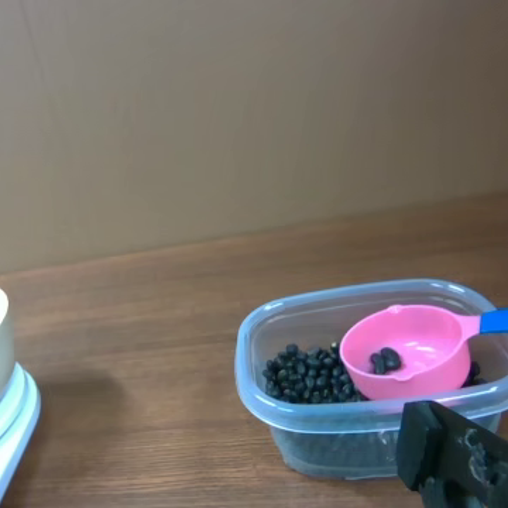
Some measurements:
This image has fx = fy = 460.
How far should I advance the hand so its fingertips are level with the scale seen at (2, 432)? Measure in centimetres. 17.4 centimetres
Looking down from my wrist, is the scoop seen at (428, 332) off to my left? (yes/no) No
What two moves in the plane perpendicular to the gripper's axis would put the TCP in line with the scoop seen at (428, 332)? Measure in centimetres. 15.6 centimetres right, 10.1 centimetres down
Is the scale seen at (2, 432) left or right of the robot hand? Left
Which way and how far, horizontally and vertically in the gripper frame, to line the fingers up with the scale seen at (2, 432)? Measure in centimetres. 13.8 centimetres left, 18.5 centimetres down
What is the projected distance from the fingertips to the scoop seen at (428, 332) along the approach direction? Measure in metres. 0.182 metres
